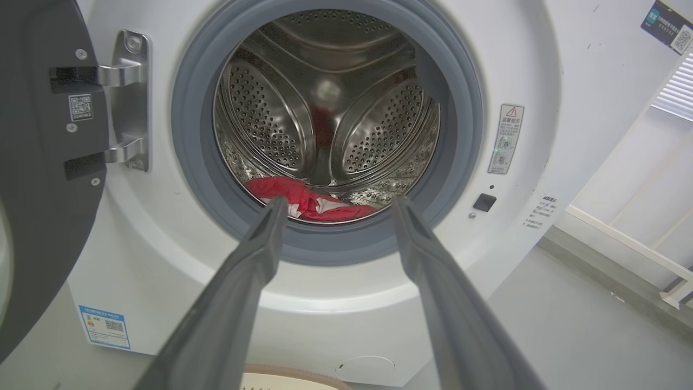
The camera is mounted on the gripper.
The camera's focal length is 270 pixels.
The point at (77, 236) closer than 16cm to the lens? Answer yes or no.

No.

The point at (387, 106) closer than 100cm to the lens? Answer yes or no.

Yes.

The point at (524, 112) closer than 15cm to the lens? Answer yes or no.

No.

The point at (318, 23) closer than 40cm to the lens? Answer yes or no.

No.

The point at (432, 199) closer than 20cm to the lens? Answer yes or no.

No.

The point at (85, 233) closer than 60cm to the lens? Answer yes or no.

Yes.

